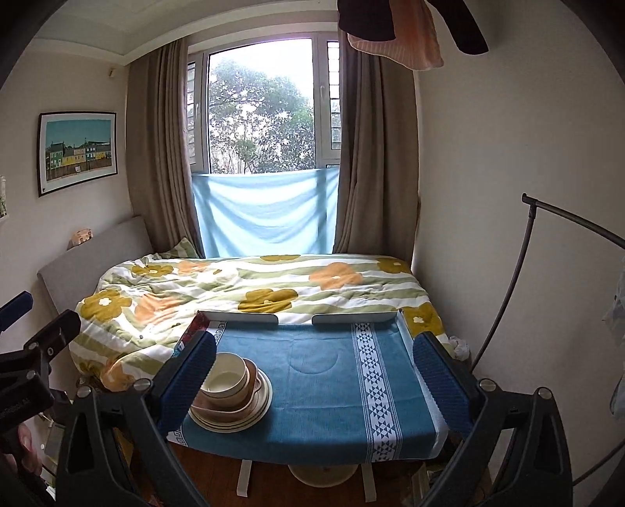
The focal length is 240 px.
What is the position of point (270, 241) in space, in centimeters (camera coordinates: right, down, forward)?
(-35.1, -19.0, 189.9)

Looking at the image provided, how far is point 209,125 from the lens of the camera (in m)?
1.592

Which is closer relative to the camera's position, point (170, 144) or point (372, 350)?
point (372, 350)

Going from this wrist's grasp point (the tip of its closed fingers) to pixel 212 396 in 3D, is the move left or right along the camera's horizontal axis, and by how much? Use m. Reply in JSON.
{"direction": "left", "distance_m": 0.189}

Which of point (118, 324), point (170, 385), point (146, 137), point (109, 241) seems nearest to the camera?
point (170, 385)

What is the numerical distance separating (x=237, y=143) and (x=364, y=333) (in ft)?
5.602

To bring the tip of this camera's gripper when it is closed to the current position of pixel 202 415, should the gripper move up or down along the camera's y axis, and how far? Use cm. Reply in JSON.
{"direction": "down", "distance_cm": 25.0}

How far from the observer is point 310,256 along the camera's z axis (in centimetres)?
158.6

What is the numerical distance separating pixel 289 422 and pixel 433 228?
1.308 metres

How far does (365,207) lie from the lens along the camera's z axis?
1.605 m

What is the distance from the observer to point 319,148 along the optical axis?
1663mm

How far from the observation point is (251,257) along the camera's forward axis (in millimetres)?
1590

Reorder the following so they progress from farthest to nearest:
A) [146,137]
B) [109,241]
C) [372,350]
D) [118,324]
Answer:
1. [146,137]
2. [109,241]
3. [118,324]
4. [372,350]

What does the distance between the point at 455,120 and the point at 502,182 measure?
49.4 cm

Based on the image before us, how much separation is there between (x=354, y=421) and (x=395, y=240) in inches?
56.65

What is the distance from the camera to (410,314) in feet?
3.305

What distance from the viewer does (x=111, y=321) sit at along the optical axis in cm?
81.5

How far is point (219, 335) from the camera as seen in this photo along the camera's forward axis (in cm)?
67.4

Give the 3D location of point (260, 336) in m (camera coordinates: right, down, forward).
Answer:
(-0.158, 0.211, 0.679)

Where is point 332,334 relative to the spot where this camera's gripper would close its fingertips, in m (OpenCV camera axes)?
(0.052, 0.163, 0.549)

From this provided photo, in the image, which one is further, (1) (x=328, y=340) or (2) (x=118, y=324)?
(2) (x=118, y=324)

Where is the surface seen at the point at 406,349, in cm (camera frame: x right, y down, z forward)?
(24.8, 22.5, 58.1)

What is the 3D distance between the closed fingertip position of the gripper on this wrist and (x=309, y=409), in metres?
0.416

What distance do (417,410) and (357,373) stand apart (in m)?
0.177

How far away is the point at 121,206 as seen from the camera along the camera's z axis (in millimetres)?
1439

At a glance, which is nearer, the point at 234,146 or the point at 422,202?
the point at 422,202

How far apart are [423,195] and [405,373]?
127.2cm
